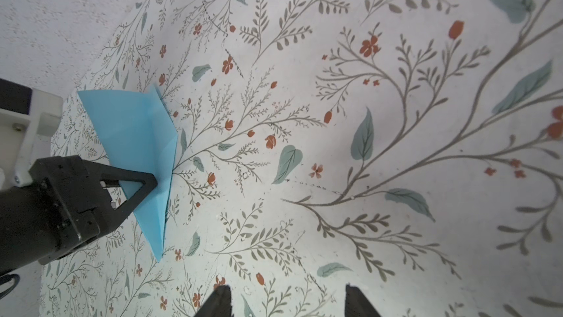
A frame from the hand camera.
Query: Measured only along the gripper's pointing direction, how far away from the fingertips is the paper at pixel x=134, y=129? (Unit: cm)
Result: 20.6 cm
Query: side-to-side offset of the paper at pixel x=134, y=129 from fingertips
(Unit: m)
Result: Left 0.186 m
